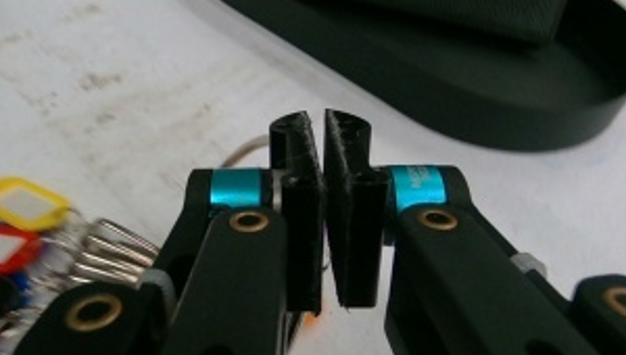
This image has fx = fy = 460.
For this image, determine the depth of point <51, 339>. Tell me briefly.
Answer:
Estimated at 5.2 cm.
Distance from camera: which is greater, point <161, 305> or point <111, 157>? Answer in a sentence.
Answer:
Point <111, 157> is farther.
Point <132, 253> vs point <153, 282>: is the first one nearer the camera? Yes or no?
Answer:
no
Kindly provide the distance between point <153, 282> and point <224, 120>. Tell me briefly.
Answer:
Approximately 16.7 cm.
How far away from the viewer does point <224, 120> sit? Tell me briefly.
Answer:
22.6 cm, roughly.
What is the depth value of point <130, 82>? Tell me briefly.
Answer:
Close to 23.8 cm.
